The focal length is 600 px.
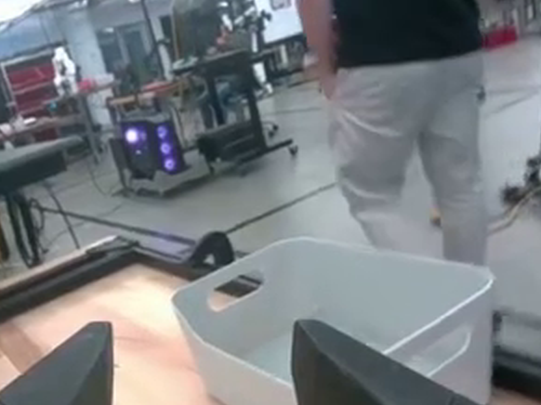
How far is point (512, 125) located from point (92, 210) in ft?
10.48

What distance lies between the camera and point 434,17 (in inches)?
60.26

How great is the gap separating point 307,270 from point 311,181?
13.340ft

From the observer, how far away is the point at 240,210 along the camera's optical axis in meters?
4.19

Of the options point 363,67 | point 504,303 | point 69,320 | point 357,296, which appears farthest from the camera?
point 504,303

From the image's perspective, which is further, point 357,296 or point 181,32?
point 181,32

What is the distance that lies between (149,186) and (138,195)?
15.4cm

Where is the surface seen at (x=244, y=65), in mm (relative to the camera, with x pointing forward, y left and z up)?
(5200, 242, 1146)

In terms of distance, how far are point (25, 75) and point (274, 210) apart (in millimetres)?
2417

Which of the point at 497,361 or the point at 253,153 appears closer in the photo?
the point at 497,361

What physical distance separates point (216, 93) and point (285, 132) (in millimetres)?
1172

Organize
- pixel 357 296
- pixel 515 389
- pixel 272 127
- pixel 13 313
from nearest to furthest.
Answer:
pixel 515 389, pixel 357 296, pixel 13 313, pixel 272 127

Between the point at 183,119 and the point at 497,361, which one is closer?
the point at 497,361

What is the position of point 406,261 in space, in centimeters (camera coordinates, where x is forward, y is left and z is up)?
(44.2, -9.1, -4.1)

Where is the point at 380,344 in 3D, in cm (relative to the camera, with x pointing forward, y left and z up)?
(48.0, -8.1, -10.9)

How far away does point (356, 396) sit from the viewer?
0.271ft

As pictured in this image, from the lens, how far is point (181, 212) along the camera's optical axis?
4503mm

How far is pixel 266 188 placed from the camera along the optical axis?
4.62 metres

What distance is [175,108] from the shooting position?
17.186 feet

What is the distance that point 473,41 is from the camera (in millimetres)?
1600

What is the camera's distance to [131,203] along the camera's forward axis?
5003 millimetres

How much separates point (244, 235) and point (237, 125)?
6.319ft

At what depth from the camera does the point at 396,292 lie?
0.45 meters
